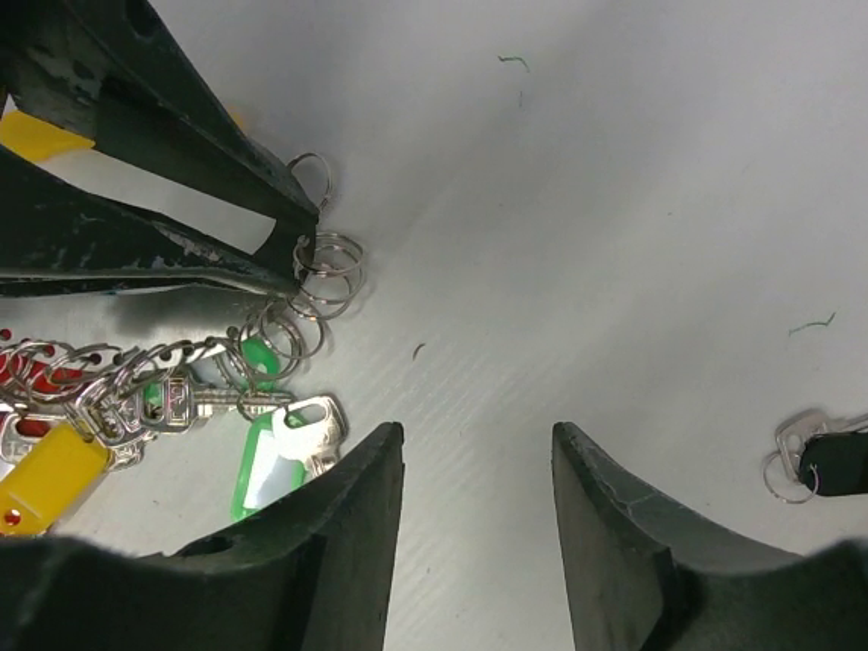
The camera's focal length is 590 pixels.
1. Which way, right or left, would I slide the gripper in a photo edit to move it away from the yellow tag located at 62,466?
Right
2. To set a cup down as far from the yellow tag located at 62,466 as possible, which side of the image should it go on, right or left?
Right
